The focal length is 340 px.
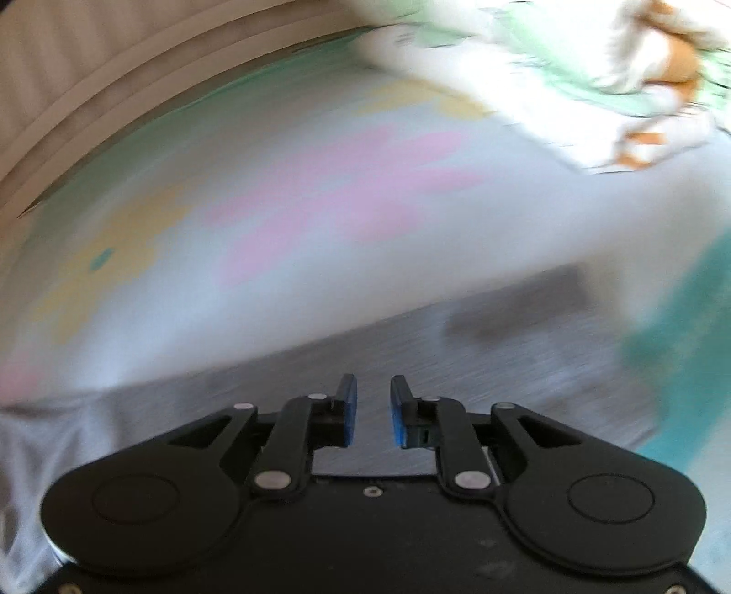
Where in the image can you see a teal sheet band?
(685, 320)

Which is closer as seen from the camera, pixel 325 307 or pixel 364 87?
pixel 325 307

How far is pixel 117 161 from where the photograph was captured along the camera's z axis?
0.66 meters

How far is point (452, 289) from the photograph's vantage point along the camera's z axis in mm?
258

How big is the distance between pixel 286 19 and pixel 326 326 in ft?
3.33

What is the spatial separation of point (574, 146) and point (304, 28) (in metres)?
0.91

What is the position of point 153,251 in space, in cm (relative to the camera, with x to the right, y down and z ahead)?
(-28.6, -6.8, 37.1)

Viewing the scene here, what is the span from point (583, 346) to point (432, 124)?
1.187 feet

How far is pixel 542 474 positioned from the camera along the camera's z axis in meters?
0.06

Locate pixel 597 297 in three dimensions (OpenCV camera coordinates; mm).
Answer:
(175, -5, 229)

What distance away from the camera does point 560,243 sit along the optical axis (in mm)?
268

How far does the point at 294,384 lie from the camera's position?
0.23 meters

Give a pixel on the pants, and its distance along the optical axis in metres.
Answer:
[411, 357], 0.227 metres

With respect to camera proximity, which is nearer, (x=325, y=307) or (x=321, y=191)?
(x=325, y=307)

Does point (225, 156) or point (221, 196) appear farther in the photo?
point (225, 156)

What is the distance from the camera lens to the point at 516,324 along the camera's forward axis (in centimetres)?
22.7

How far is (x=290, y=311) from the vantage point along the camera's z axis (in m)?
0.27

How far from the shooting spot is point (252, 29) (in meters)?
0.72

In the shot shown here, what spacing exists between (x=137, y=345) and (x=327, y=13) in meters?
1.04
